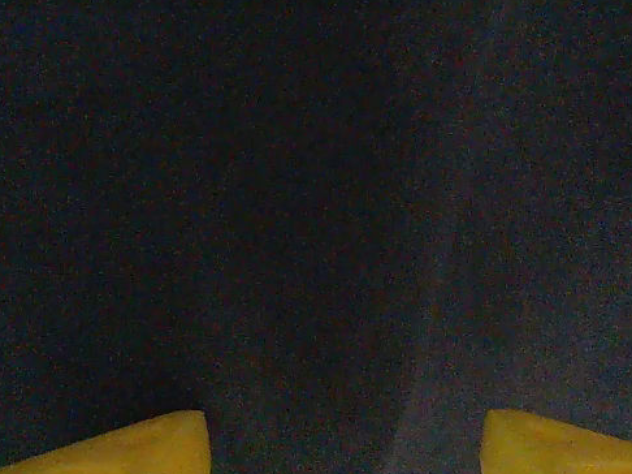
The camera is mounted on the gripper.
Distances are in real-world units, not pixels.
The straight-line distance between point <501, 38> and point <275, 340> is 6 centimeters.
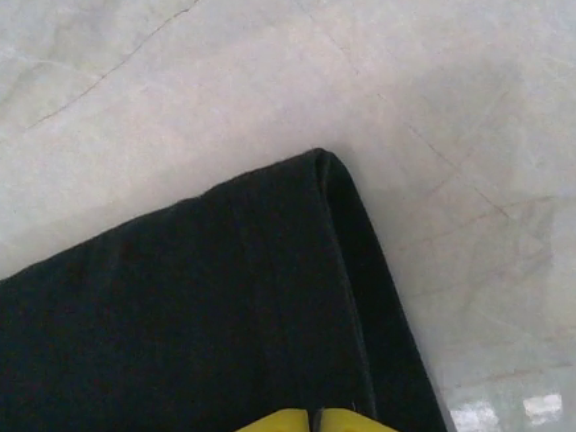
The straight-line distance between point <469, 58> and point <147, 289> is 10 centimeters.
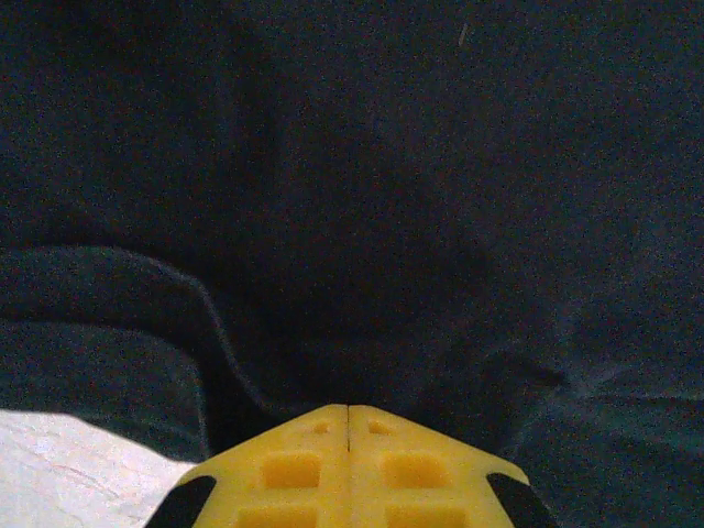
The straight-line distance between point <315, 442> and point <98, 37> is 13 centimeters.
